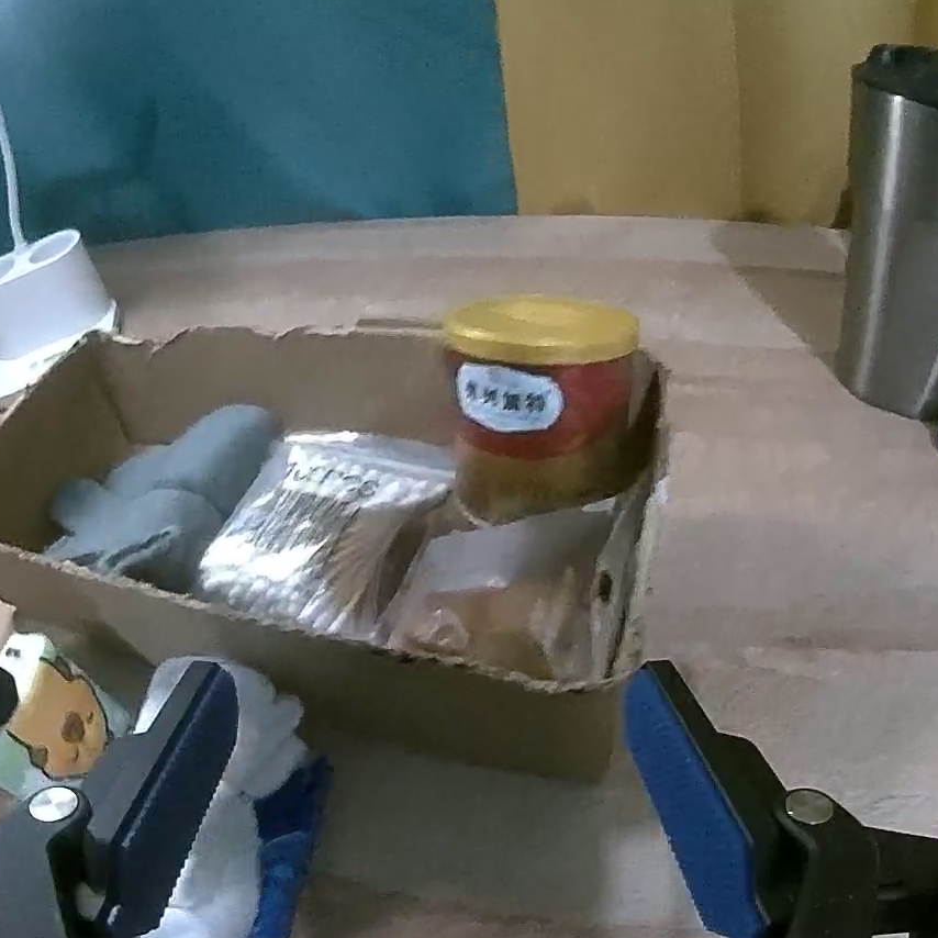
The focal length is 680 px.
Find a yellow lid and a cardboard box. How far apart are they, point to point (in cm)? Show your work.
Yellow lid: at (503, 327), depth ≈ 18.0 cm
Cardboard box: at (112, 398), depth ≈ 29.8 cm
Difference in the image plane ≈ 17.3 cm
Depth difference = 29.8 - 18.0 = 11.8 cm
Total distance = sqrt(difference in the image plane^2 + depth difference^2) = sqrt(17.3^2 + 11.8^2) = 20.9 cm
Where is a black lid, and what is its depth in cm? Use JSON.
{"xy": [912, 75], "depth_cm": 17.1}
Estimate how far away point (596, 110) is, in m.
0.380
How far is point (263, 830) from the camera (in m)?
0.167
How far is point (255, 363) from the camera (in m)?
0.262
